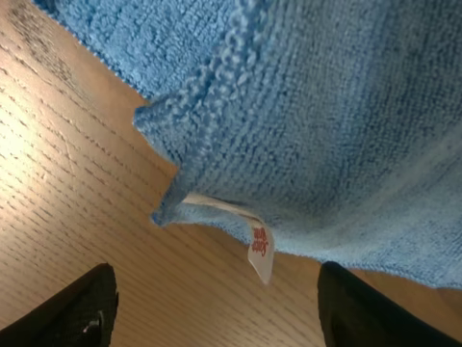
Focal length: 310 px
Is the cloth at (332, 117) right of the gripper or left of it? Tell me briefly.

With respect to the fingers, the cloth at (332, 117) is located on the right.

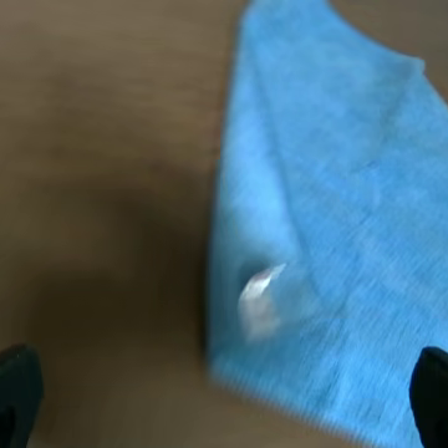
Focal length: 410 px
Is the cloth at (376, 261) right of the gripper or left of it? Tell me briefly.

With respect to the fingers, the cloth at (376, 261) is located on the right.

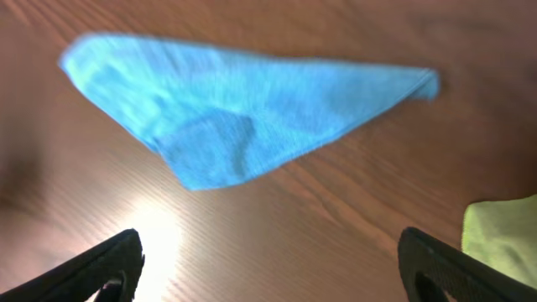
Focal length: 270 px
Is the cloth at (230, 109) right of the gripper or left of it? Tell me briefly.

With respect to the fingers, the cloth at (230, 109) is located on the left.

